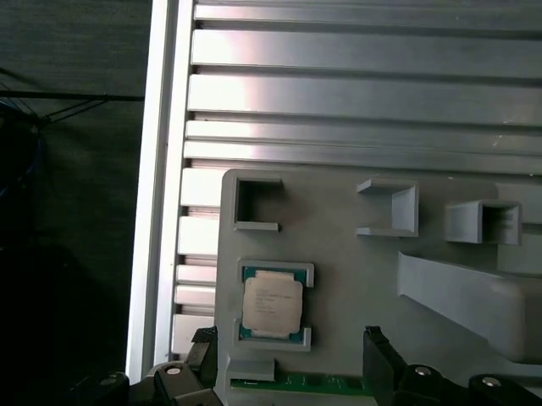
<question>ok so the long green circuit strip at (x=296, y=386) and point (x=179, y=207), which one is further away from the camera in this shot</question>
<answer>point (x=179, y=207)</answer>
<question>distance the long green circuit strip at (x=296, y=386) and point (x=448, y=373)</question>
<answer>approximately 11.9 cm</answer>
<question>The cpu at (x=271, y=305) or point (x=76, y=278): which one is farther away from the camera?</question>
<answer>point (x=76, y=278)</answer>
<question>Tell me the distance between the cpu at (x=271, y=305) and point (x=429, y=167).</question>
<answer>approximately 16.7 cm</answer>
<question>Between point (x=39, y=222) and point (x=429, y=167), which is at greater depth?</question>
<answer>point (x=39, y=222)</answer>
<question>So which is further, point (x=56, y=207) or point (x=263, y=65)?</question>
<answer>point (x=56, y=207)</answer>
